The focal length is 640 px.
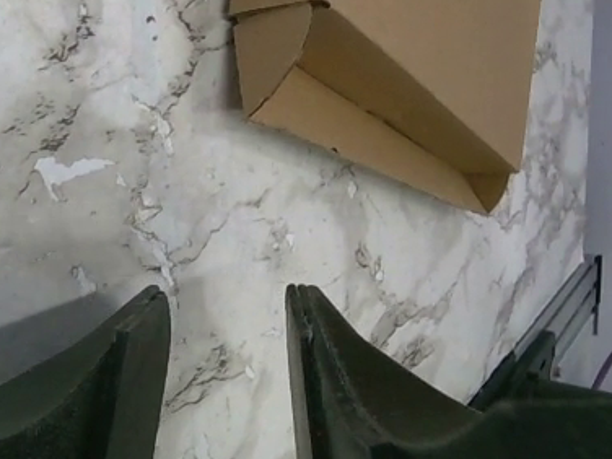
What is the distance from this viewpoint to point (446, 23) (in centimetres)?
22.1

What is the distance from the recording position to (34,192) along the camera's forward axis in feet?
0.42

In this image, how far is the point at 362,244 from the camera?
25.6 cm

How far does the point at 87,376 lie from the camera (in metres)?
0.09

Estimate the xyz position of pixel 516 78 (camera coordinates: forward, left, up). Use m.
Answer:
(0.300, -0.097, 0.069)

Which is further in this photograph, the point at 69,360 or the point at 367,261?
the point at 367,261

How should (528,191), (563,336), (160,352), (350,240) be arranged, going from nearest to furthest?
(160,352)
(350,240)
(528,191)
(563,336)

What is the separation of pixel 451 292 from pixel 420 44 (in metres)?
0.18

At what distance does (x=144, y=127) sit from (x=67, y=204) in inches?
1.12

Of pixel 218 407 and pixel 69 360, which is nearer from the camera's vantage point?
pixel 69 360

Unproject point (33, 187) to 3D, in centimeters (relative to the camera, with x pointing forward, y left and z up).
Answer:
(12.8, 5.6, 0.9)

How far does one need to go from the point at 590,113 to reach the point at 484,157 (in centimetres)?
44.6

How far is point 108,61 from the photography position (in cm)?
14.1

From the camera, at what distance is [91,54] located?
0.451ft

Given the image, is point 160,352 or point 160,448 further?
point 160,448

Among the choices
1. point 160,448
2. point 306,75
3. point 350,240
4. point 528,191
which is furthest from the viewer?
point 528,191

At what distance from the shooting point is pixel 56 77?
0.13m

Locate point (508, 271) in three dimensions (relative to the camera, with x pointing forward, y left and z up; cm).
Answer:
(44.0, -13.6, -2.8)

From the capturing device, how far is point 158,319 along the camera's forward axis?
0.424 feet

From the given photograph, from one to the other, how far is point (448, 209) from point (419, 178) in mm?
76

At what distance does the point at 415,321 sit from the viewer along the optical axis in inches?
12.18

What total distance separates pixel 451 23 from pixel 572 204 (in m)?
0.43

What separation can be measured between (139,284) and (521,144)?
0.22m
